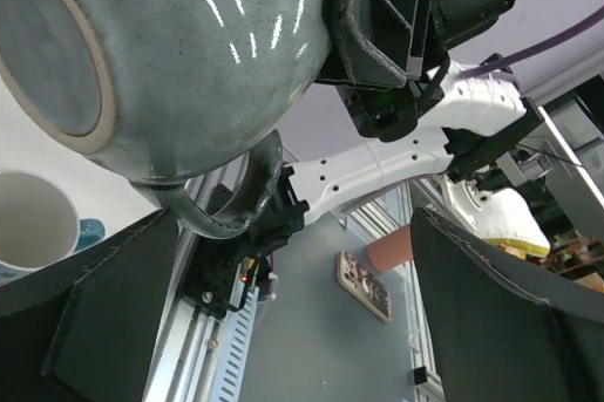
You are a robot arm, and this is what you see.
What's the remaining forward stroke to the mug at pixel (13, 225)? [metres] The mug at pixel (13, 225) is 0.115 metres ahead.
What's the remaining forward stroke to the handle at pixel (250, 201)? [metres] The handle at pixel (250, 201) is 0.019 metres ahead.
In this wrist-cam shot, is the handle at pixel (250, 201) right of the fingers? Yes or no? No
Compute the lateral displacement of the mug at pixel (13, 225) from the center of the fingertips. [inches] Approximately 8.9 inches to the left.
